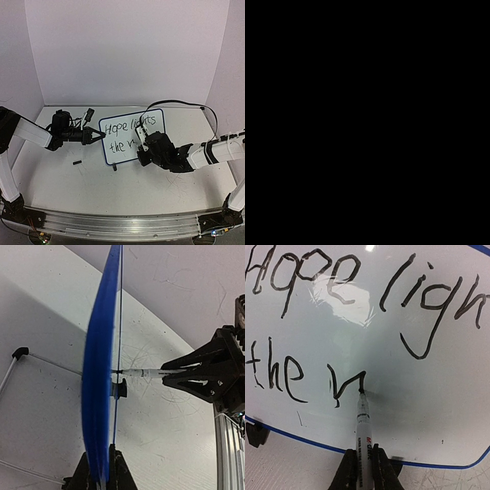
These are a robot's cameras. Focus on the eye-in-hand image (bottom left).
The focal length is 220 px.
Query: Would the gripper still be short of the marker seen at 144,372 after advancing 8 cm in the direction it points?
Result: yes
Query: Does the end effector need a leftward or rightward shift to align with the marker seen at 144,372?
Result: right
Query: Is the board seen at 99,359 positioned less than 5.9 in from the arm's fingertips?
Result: yes
